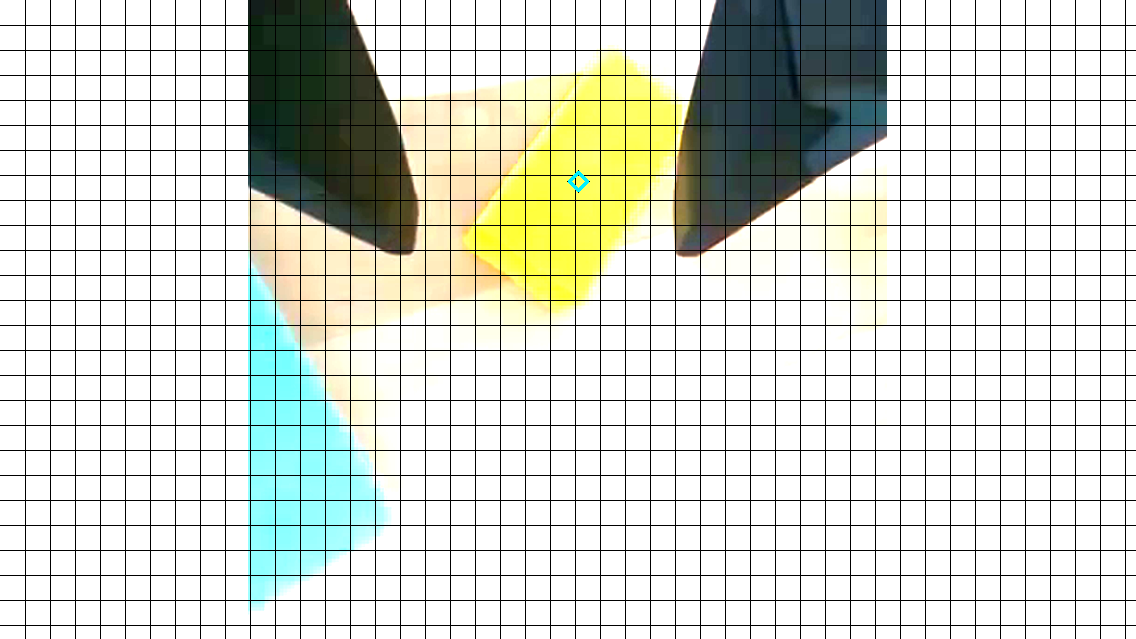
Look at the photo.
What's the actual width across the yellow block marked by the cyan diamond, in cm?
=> 2.8 cm
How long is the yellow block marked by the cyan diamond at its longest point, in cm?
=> 5.8 cm
